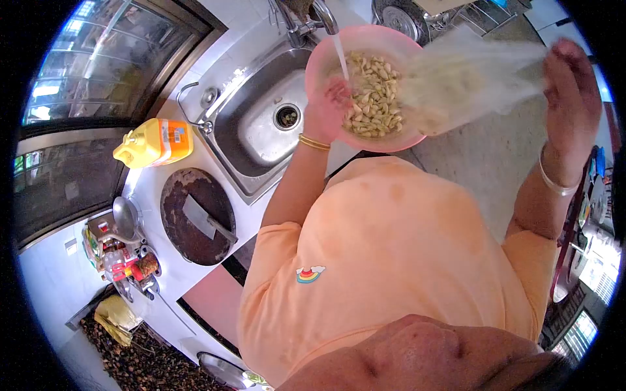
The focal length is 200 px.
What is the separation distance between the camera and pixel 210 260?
68.3 centimetres

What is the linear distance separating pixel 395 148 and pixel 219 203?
0.559 metres

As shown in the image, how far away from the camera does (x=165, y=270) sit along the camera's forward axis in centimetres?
85.8

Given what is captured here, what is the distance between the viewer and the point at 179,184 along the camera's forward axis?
0.612 meters

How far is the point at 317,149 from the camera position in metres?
0.369

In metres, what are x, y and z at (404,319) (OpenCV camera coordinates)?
(0.043, 0.063, 0.082)

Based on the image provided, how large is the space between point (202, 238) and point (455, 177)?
1.629 metres

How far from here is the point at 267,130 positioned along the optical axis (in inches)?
29.21

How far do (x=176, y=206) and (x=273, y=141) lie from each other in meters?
0.474

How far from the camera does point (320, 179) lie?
15.06 inches

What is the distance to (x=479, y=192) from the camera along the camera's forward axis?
1.130m

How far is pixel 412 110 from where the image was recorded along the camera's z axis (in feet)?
0.717

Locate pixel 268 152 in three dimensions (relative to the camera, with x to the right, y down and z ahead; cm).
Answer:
(-20.7, -17.7, 76.4)

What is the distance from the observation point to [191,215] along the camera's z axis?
629mm

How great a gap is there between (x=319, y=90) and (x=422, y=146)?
1.233 metres

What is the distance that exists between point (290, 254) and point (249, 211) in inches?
16.21

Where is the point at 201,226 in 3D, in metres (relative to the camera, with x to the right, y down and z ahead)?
(-0.432, 0.109, 0.630)

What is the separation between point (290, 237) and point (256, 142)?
22.13 inches
